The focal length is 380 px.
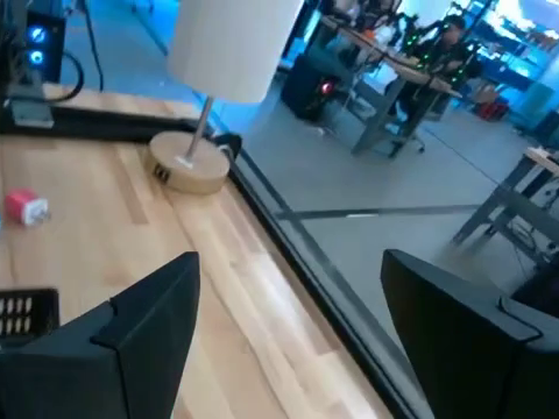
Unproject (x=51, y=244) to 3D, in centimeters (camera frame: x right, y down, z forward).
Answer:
(-26.6, 4.1, 42.8)

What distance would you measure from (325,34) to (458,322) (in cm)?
410.3

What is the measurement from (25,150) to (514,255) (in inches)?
144.80

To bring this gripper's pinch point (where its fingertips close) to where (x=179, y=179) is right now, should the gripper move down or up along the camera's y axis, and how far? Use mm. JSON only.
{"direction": "up", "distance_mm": 66}

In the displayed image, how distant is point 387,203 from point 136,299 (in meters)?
3.157

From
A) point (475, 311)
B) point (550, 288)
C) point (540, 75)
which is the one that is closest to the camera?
point (475, 311)

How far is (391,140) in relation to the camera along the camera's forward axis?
3.794m

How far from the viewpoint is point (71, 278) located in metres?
0.407

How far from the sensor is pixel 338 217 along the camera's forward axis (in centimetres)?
262.0

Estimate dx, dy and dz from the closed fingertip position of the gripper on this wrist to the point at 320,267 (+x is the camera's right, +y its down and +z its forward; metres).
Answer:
(0.220, 0.300, 2.007)

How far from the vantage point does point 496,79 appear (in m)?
4.463

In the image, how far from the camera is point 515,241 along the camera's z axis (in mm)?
2912

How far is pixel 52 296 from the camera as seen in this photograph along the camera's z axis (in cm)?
32.5

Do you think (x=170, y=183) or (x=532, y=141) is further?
(x=532, y=141)

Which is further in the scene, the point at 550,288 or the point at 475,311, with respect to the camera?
the point at 550,288

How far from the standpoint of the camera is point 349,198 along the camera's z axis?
9.553 ft

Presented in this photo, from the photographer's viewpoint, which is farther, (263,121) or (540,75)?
(540,75)

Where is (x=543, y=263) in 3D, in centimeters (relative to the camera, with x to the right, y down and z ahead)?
(174.3, 35.8, 255.8)

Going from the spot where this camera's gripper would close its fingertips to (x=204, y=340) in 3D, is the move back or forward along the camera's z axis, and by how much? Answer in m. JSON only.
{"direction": "forward", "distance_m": 0.309}

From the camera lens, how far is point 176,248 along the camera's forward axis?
1.667ft

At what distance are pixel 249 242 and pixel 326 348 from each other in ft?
0.631

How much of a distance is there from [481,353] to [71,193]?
0.542m

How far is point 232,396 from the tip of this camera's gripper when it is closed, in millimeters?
327

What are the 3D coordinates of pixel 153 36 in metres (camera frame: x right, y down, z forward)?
(-1.319, -1.802, 3.864)

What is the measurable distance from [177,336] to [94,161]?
0.570 m

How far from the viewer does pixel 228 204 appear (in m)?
0.637

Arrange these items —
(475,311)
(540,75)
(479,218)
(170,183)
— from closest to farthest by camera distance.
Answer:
1. (475,311)
2. (170,183)
3. (479,218)
4. (540,75)
